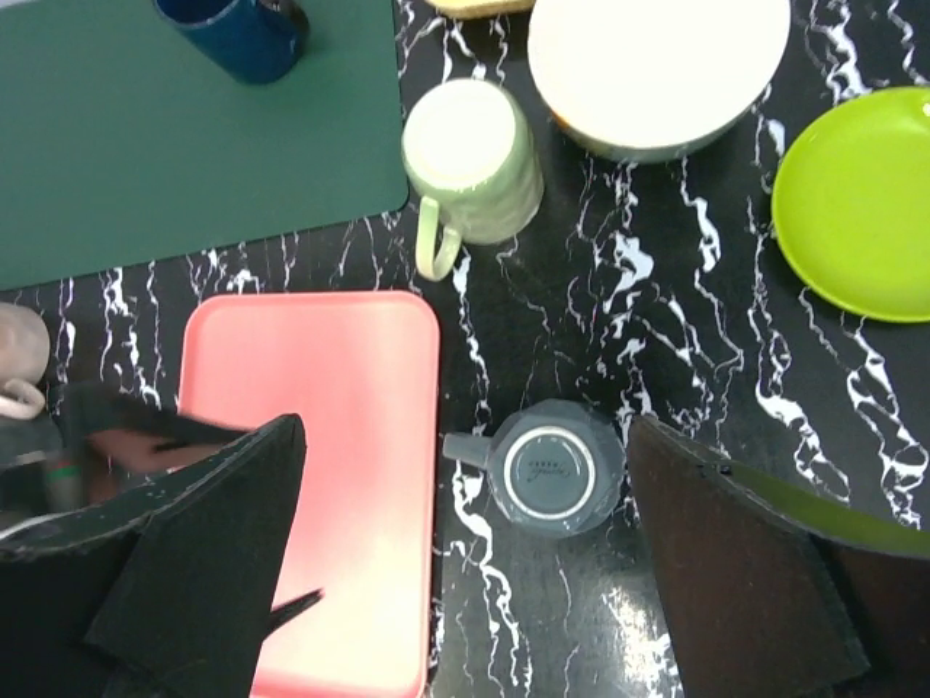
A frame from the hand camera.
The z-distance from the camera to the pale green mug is 34.7 cm.
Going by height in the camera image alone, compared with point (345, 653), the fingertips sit higher.
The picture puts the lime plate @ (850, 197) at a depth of 36.9 cm.
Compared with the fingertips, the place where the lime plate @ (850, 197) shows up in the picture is higher.
